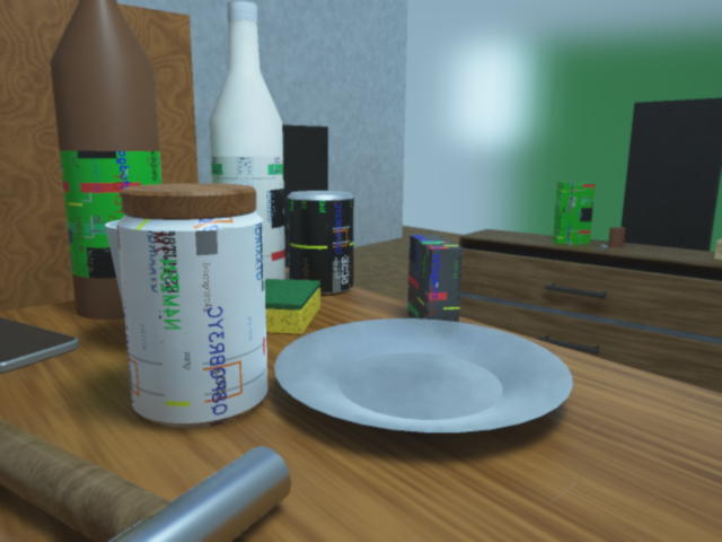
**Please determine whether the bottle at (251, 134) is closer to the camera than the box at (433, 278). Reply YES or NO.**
NO

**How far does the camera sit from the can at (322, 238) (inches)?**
approximately 23.6 inches

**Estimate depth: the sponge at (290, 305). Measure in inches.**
approximately 19.0 inches

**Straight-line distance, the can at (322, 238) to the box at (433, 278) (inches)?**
approximately 6.6 inches

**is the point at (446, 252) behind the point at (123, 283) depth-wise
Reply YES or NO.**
YES

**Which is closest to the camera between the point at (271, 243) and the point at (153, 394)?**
the point at (153, 394)

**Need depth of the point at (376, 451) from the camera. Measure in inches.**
approximately 12.0 inches

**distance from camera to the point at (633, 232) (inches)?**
approximately 84.5 inches

